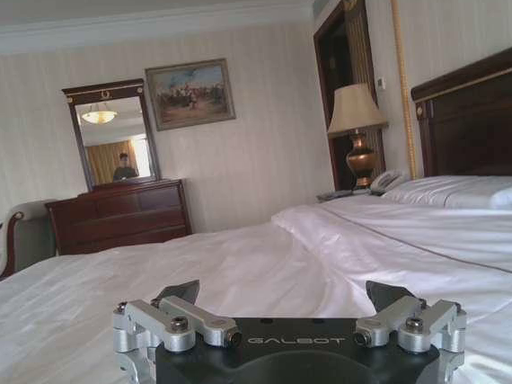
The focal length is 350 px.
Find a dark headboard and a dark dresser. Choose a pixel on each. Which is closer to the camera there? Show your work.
Dark headboard: at (488, 116), depth ≈ 156.3 cm
Dark dresser: at (106, 218), depth ≈ 305.4 cm
Depths: 156.3 < 305.4
Closer to the camera: dark headboard
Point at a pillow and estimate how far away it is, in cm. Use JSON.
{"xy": [509, 192], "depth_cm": 120.4}
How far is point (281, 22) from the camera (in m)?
3.59
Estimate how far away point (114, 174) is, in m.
3.44
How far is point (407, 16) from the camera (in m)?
2.06
